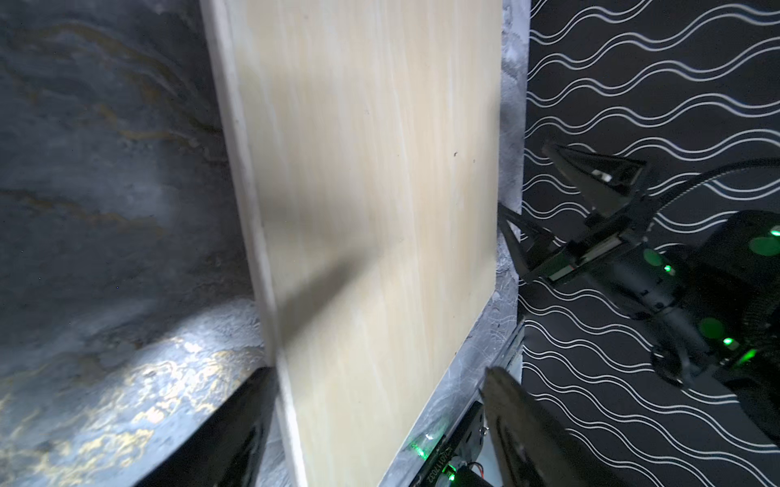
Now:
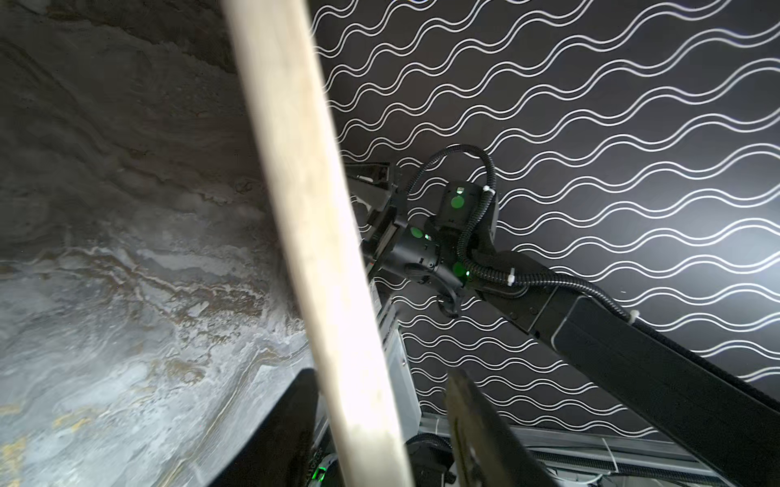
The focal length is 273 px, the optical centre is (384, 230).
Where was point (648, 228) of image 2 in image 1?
out of view
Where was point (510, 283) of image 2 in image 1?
moved
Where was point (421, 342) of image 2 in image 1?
[546, 382]
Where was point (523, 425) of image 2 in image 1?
out of view
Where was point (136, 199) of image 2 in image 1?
hidden
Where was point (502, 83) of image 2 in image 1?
out of view
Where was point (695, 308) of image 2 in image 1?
out of view
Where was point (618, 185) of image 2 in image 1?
out of view
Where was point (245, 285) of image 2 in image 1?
hidden
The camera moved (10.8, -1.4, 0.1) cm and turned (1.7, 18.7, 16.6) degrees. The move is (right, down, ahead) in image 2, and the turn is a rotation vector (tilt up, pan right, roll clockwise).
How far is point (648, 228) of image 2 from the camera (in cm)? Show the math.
In image 1: out of view, so can't triangulate
Estimated depth ≈ 36.8 cm
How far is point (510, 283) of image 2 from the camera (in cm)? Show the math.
In image 1: it moved, so can't triangulate
Estimated depth ≈ 26.9 cm
